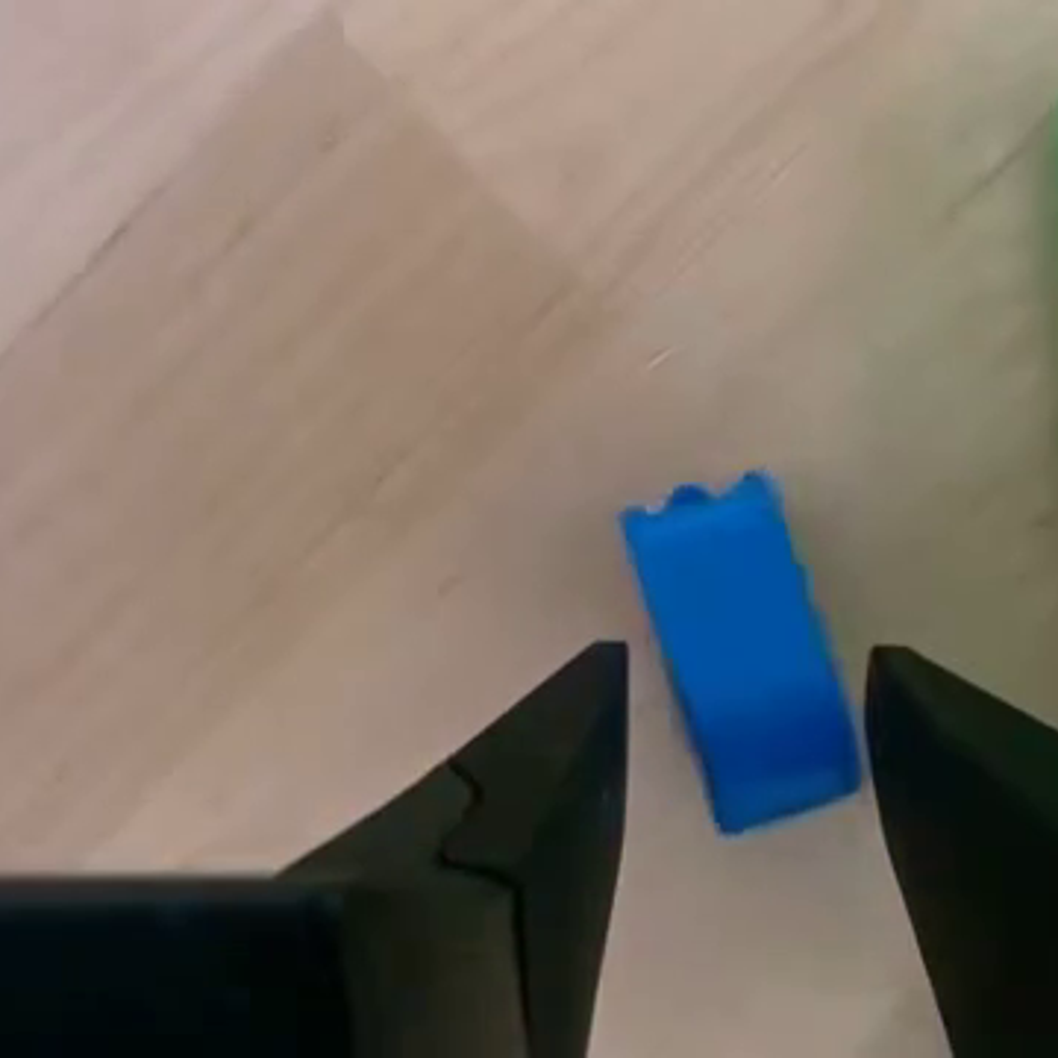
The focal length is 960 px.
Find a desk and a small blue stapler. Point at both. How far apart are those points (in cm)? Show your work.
Desk: pixel (174, 442), depth: about 10.8 cm
Small blue stapler: pixel (742, 659), depth: about 10.3 cm
Gap in the image plane: about 6.8 cm
Depth gap = 10.8 - 10.3 = 0.5 cm
Straight-line distance = sqrt(gap in the image plane^2 + depth gap^2) = sqrt(6.8^2 + 0.5^2) = 6.8 cm
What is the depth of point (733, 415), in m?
0.115
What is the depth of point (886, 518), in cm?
12.0
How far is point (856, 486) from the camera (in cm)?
11.8
